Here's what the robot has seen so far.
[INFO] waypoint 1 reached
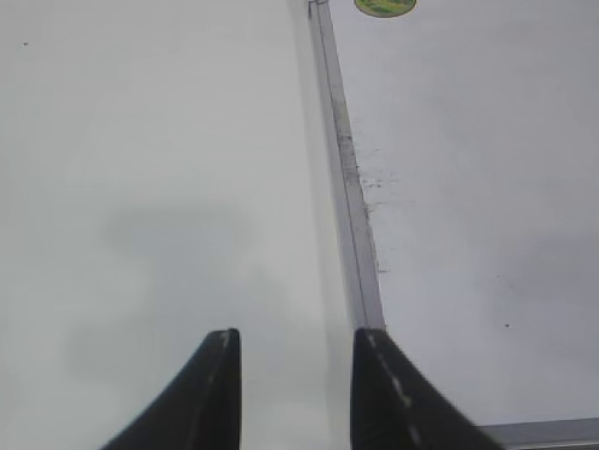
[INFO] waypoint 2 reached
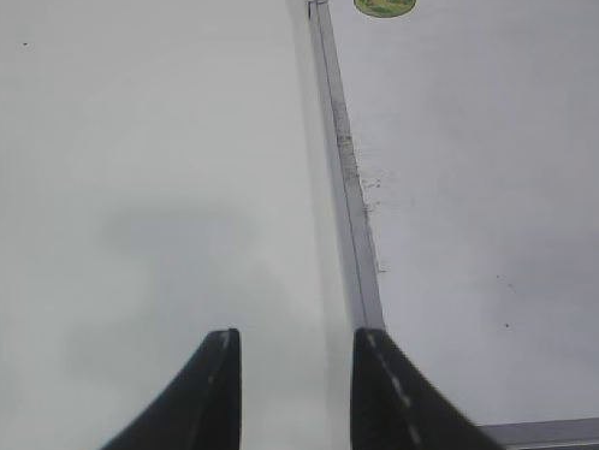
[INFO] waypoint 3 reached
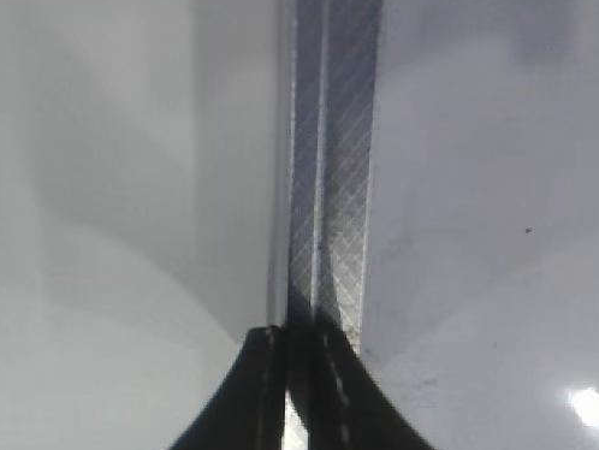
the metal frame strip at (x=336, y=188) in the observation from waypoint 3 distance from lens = 110mm.
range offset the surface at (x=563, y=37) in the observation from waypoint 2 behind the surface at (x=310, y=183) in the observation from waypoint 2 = 75mm.
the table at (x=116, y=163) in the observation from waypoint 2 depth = 427mm.
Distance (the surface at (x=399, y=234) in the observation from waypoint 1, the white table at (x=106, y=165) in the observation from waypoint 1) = 215mm.
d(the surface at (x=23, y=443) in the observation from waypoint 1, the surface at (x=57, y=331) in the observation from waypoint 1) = 64mm.
